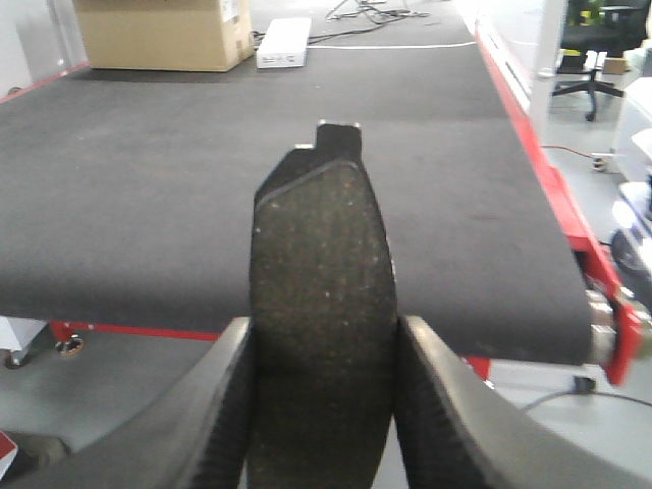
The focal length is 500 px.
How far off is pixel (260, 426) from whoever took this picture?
Approx. 0.120 metres.

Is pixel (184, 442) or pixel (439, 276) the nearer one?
Pixel (184, 442).

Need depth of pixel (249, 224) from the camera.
Approx. 0.719 metres.

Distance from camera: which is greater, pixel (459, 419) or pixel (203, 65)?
Pixel (203, 65).

